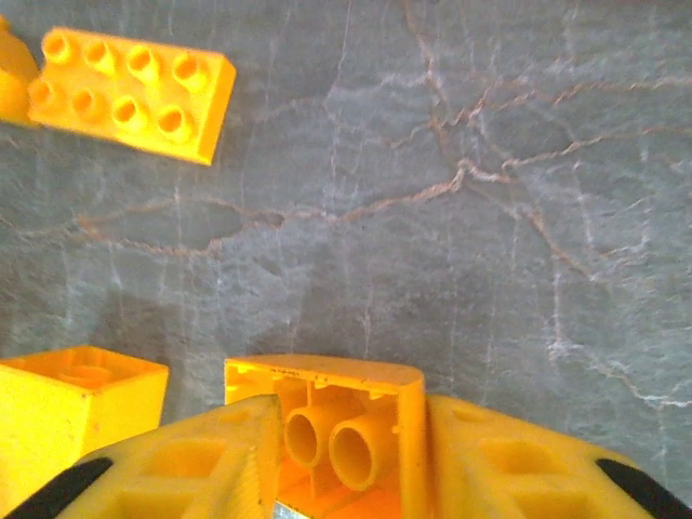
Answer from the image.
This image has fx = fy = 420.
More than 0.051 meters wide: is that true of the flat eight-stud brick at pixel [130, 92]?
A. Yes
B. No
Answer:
B. No
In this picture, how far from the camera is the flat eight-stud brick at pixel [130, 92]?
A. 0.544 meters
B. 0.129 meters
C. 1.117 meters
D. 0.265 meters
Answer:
B. 0.129 meters
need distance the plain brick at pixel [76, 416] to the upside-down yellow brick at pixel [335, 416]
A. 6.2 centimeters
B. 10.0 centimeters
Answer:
A. 6.2 centimeters
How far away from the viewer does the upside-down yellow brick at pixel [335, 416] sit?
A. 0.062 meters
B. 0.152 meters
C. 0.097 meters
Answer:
C. 0.097 meters
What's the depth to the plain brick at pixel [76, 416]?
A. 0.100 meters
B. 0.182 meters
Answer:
A. 0.100 meters
